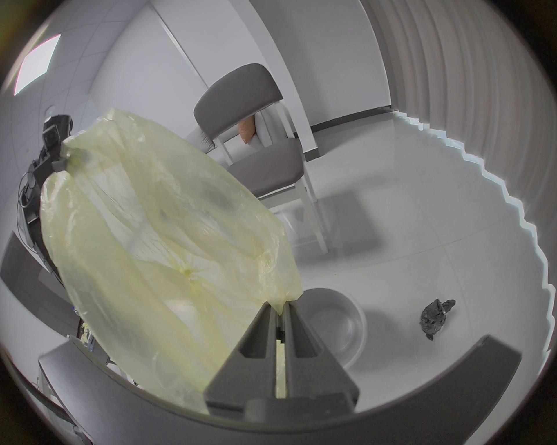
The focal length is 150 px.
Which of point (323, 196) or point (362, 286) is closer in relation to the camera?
point (362, 286)

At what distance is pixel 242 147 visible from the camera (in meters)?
1.19

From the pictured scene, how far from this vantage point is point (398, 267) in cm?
48.3

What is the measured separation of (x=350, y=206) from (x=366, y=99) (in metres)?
1.59

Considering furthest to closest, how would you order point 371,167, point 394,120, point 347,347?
point 394,120 → point 371,167 → point 347,347

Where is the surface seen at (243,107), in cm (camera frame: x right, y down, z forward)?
(-14.7, -48.4, 53.0)

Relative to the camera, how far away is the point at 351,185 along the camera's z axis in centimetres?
87.8

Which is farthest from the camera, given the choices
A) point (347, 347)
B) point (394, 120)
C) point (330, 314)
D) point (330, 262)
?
point (394, 120)

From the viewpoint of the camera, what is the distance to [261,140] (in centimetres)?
114.7

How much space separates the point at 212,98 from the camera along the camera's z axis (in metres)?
0.50

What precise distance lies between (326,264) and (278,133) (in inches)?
41.43

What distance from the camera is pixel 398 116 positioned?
4.013ft

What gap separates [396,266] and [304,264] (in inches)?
15.89

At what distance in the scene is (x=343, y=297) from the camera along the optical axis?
1.101 ft

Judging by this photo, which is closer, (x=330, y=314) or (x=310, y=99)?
(x=330, y=314)

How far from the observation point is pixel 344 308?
434 mm

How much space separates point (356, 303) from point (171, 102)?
272.0 cm

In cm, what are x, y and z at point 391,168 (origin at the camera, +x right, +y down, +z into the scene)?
(74.3, -35.4, 81.0)

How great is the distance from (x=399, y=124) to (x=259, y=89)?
1.54 metres

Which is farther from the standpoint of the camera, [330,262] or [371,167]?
[371,167]

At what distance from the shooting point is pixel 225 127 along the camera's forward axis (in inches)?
23.48

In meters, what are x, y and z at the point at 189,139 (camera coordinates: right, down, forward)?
(-1.154, -1.081, 1.619)

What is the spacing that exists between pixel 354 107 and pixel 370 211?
1.56 metres
